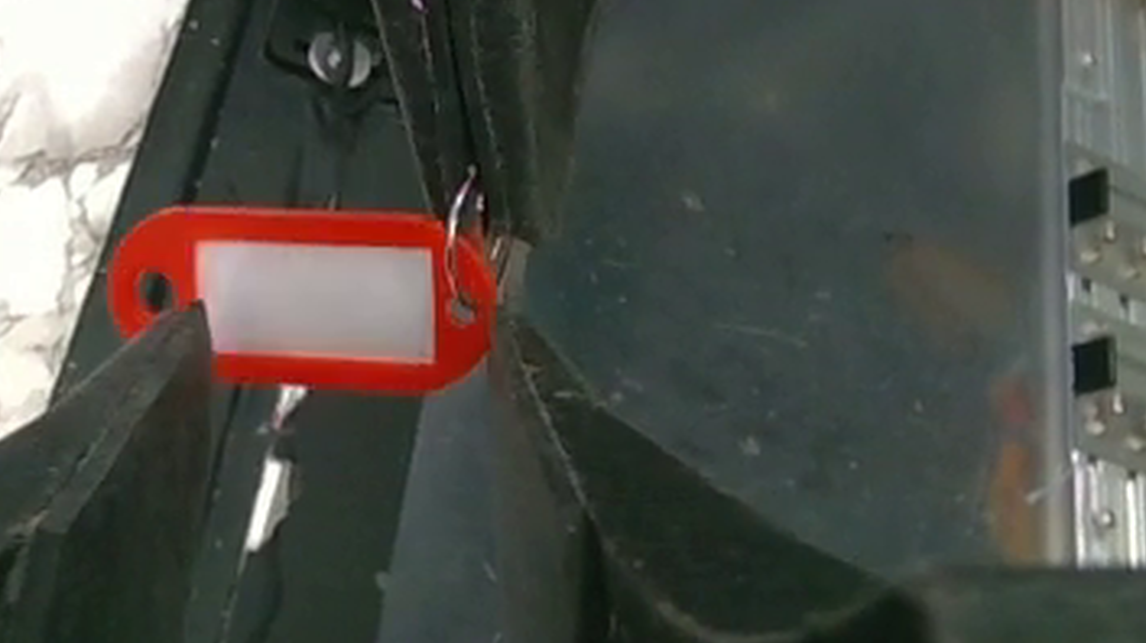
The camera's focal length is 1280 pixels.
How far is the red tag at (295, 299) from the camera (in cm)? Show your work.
True span ~ 4.8 cm
Endpoints: (108, 294), (494, 305)
Span in the image = sqrt((494 - 108)**2 + (305 - 294)**2) = 386 px
Distance = focal length * true span / span in the image = 1280 * 4.8 / 386 = 15.9 cm
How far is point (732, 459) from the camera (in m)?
0.616
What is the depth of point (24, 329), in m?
0.510
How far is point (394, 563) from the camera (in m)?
0.533
